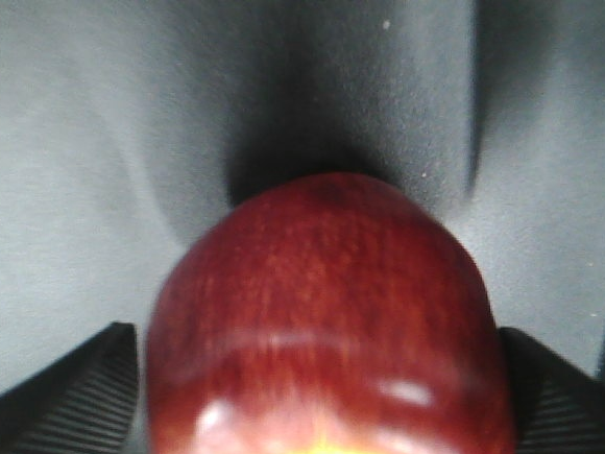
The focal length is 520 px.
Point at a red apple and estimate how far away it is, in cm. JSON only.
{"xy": [325, 359], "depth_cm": 8.2}
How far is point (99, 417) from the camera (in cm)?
8.9
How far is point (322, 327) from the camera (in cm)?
8.5
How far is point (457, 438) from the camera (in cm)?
8.5
